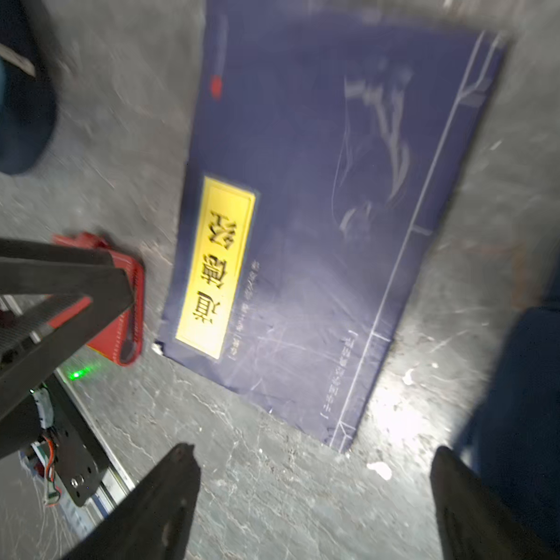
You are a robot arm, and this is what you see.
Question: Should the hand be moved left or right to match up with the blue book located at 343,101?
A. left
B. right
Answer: B

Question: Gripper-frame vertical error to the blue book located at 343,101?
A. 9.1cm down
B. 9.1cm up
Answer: B

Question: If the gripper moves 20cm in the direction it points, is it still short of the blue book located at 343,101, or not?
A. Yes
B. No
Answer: B

